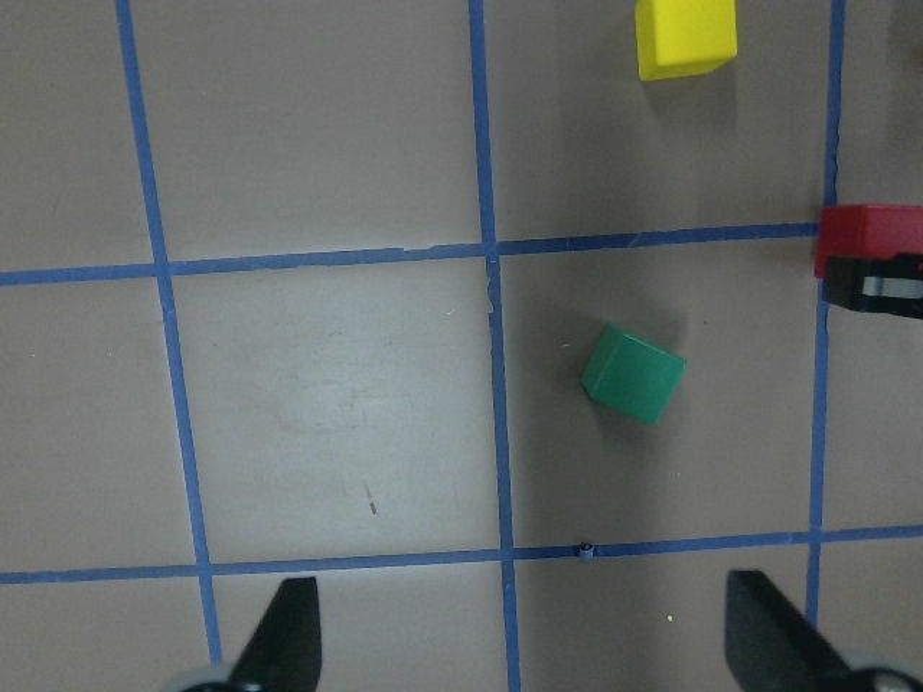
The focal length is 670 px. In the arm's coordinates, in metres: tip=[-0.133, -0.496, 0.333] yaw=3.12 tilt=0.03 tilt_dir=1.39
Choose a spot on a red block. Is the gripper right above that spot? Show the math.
Red block: at (870, 231)
Where the gripper would land: (487, 361)
Offset right in the picture ≈ 0.245 m
Offset up in the picture ≈ 0.087 m
Picture right, in the arm's axes = (cos(yaw), sin(yaw)) = (cos(3.12), sin(3.12)) = (-1.000, 0.022)
Picture up, in the arm's axes = (-sin(yaw), cos(yaw)) = (-0.022, -1.000)
Move = offset right * picture right + offset up * picture up = 0.245 * (-1.000, 0.022) + 0.087 * (-0.022, -1.000) = (-0.247, -0.082) m
New position = tip + move = (-0.133, -0.496) + (-0.247, -0.082) = (-0.380, -0.578) m
Length of the move = sqrt((-0.247)^2 + (-0.082)^2) = 0.260 m
Lined up (within 0.02 m)? 0.260 >= 0.02, so no
